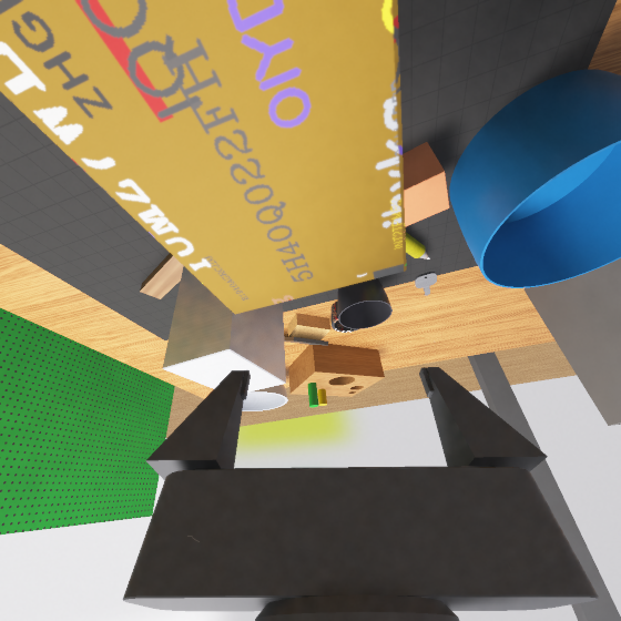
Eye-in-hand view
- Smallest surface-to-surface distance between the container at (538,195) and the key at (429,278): 7.6 cm
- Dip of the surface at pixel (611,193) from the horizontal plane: 86 deg
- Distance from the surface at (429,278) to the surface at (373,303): 7.8 cm
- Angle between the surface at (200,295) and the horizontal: 90 deg
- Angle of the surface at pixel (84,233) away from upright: 90 deg
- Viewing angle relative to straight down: 57 deg
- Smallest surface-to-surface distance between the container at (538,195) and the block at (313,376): 28.1 cm
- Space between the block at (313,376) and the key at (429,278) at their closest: 17.0 cm
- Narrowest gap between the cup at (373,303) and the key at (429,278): 5.0 cm
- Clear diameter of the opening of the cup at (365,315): 5.8 cm
